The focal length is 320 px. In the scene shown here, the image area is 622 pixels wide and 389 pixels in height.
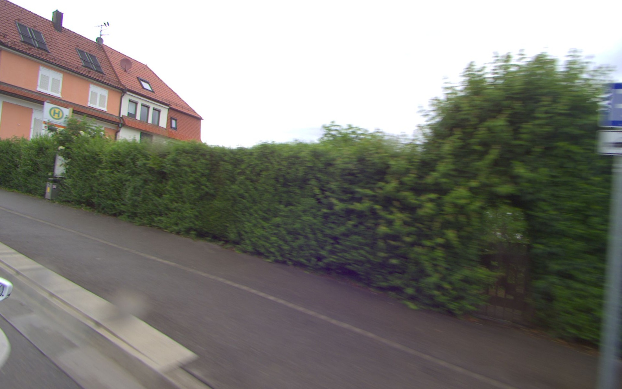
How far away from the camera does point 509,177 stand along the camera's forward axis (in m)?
4.79

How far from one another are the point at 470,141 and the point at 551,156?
3.54 ft

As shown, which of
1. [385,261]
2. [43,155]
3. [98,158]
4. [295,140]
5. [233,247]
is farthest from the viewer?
[43,155]

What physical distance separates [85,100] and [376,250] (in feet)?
96.1

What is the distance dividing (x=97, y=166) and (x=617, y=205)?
12.4m

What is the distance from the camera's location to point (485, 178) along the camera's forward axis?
4822 millimetres

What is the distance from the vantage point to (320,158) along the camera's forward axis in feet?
20.6

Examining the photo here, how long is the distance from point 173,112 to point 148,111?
293cm

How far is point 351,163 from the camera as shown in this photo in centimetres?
593

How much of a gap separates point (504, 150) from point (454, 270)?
1.89m

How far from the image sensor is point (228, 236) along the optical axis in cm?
737

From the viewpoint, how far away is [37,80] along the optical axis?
904 inches

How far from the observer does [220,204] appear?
7423 mm

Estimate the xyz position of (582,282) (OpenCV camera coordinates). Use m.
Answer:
(3.76, 1.06, 4.44)

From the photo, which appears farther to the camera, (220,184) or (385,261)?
(220,184)

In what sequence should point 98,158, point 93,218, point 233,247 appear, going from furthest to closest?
point 98,158, point 93,218, point 233,247

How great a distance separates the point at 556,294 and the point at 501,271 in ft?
3.24

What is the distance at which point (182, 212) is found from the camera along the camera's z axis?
8.01 meters

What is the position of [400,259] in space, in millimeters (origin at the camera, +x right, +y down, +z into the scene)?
(1521, 938, 5497)

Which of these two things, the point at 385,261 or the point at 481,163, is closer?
the point at 481,163

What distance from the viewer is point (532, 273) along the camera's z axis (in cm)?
513

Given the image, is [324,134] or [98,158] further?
[98,158]

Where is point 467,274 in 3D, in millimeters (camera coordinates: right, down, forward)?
(2312, 1012, 4756)
